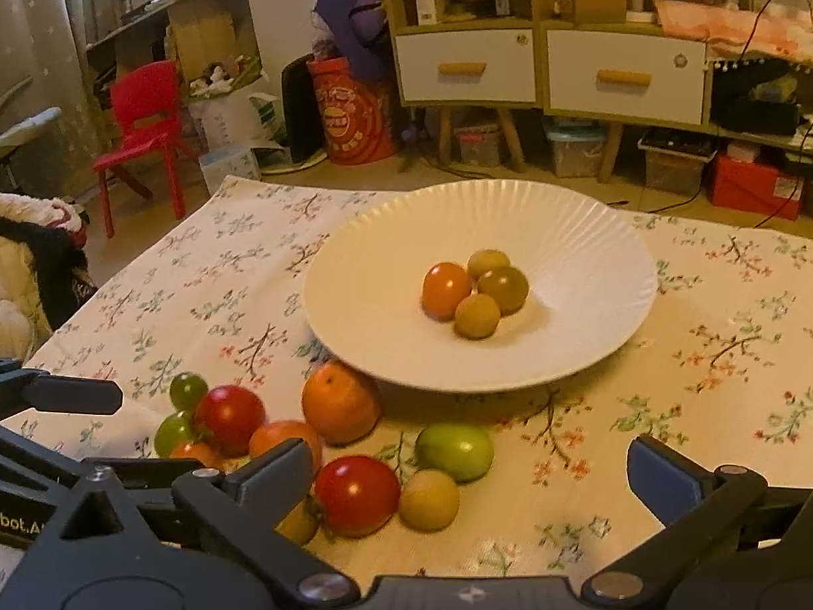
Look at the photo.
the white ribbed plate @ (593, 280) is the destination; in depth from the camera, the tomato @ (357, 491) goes farther
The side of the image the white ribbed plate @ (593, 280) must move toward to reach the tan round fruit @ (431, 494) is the left.
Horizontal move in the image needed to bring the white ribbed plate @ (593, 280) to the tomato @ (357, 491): left.
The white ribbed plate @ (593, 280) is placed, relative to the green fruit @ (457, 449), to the right in this shot.
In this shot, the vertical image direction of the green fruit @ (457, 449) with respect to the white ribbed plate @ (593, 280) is down.
